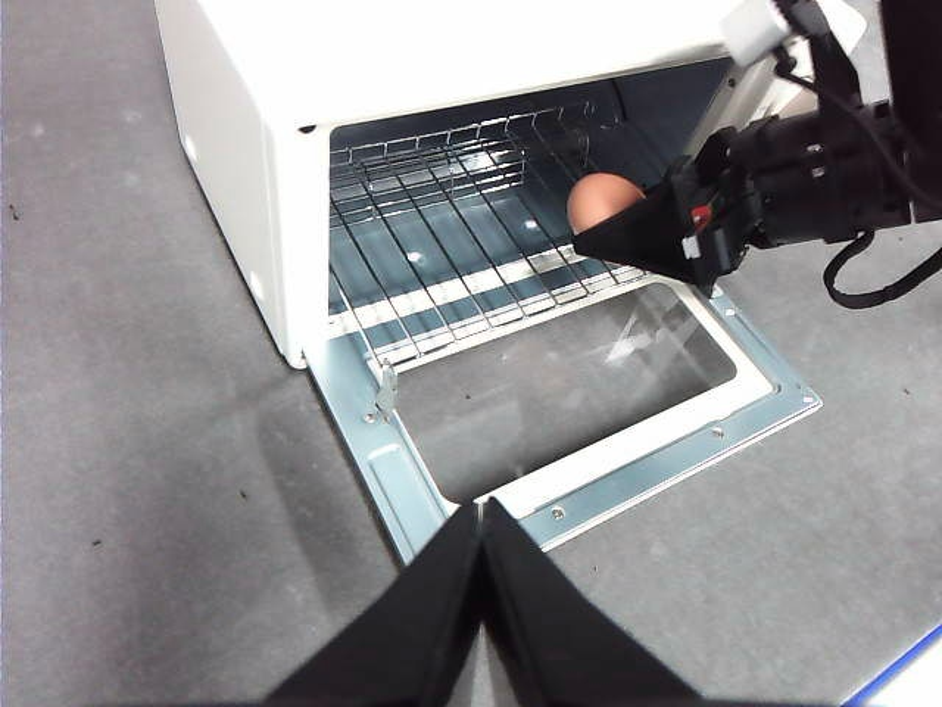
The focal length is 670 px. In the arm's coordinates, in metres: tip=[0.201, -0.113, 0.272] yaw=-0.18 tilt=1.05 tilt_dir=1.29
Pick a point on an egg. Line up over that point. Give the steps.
Egg: at (599, 195)
Spot straight below the gripper: below the picture
Error right in the picture ~ 0.097 m
Error up in the picture ~ 0.287 m
Picture right, in the arm's axes = (cos(yaw), sin(yaw)) = (cos(-0.18), sin(-0.18)) = (0.984, -0.179)
Picture up, in the arm's axes = (-sin(yaw), cos(yaw)) = (0.179, 0.984)
Move = error right * picture right + error up * picture up = 0.097 * (0.984, -0.179) + 0.287 * (0.179, 0.984) = (0.147, 0.265) m
Goal = tip + move = (0.201, -0.113) + (0.147, 0.265) = (0.348, 0.152) m
Length of the move = sqrt(0.147**2 + 0.265**2) = 0.303 m
Lined up already (within 0.02 m)? 0.303 >= 0.02, so no
